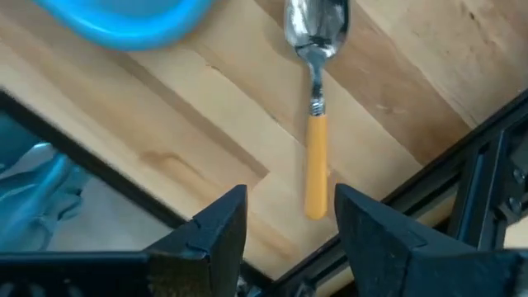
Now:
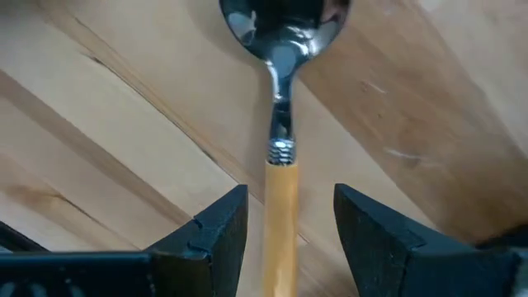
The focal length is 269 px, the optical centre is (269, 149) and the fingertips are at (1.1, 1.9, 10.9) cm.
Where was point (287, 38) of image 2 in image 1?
[318, 47]
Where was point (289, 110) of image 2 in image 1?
[321, 85]
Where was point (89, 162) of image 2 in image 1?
[199, 130]
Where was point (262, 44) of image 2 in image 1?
[305, 51]
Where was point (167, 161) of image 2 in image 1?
[248, 124]
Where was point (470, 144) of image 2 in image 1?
[418, 98]
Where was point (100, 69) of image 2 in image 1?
[216, 72]
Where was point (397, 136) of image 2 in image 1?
[379, 97]
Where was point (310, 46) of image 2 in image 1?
[330, 50]
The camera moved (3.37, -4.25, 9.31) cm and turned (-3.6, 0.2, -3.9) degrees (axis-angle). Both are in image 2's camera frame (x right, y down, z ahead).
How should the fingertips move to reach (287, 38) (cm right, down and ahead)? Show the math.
Same point in image 1: (318, 47)
Lens distortion: small
With the camera's turn undone = (318, 47) rotated by (3.6, -0.2, 3.9) degrees = (326, 31)
Shift in x = 326 - 287 = 39 px
Pixels from centre = 326 - 269 = 57 px
Depth = (focal length · move right - pixels from centre · move ahead) / shift = (269 · 3.37 - 57 · 9.31) / 39 = (906.53 - 530.67) / 39 = 375.86 / 39 = 9.6 cm
Right of the camera = (x - centre x) · depth / focal length = (287 - 269) · 9.6 / 269 = 0.6 cm
Down from the camera = (y - centre y) · depth / focal length = (38 - 149) · 9.6 / 269 = -4.0 cm
From the fingertips = (right, down, depth) - fingertips = (0.6, -4.0, 9.6) - (1.1, 1.9, 10.9) = (-0.5, -5.9, -1.3) cm
If I closed now, would that point be between the fingertips? no
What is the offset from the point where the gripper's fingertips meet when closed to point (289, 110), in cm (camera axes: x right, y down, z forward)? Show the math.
Same point in image 1: (321, 85)
Lens distortion: small
With the camera's turn undone = (321, 85) rotated by (3.6, -0.2, 3.9) degrees = (326, 71)
Shift in y = 71 - 110 = -39 px
Pixels from centre = 71 - 149 = -78 px
Depth = (focal length · move down - pixels from centre · move ahead) / shift = (269 · (-4.25) - (-78) · 9.31) / (-39) = (-1143.25 - (-726.18)) / (-39) = -417.07 / (-39) = 10.7 cm
Right of the camera = (x - centre x) · depth / focal length = (289 - 269) · 10.7 / 269 = 0.8 cm
Down from the camera = (y - centre y) · depth / focal length = (110 - 149) · 10.7 / 269 = -1.6 cm
From the fingertips = (right, down, depth) - fingertips = (0.8, -1.6, 10.7) - (1.1, 1.9, 10.9) = (-0.3, -3.5, -0.2) cm
If I closed now, would that point be between the fingertips? no
